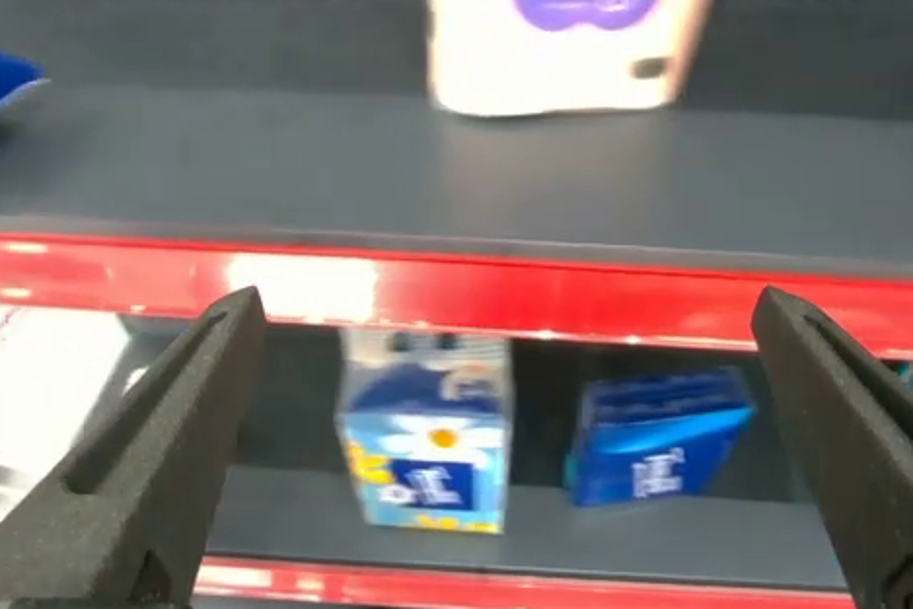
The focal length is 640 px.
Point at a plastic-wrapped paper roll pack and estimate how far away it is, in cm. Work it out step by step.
Pixel: (546, 45)
Endpoints: (431, 48), (695, 48)
Size in the image = 695 − 431 = 264 px
True size ≈ 15.9 cm
Distance = focal length × true size / size in the image = 640 × 15.9 / 264 = 38.5 cm
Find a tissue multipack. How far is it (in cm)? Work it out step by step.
Pixel: (425, 421)
Endpoints: (339, 425), (508, 436)
Size in the image = √((508 − 339)² + (436 − 425)²) = 169 px
True size ≈ 13.8 cm
Distance = focal length × true size / size in the image = 640 × 13.8 / 169 = 52.3 cm
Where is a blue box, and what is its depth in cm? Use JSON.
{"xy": [662, 425], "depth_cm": 56.8}
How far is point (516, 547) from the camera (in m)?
0.64
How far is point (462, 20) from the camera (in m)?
0.35
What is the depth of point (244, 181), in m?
0.35
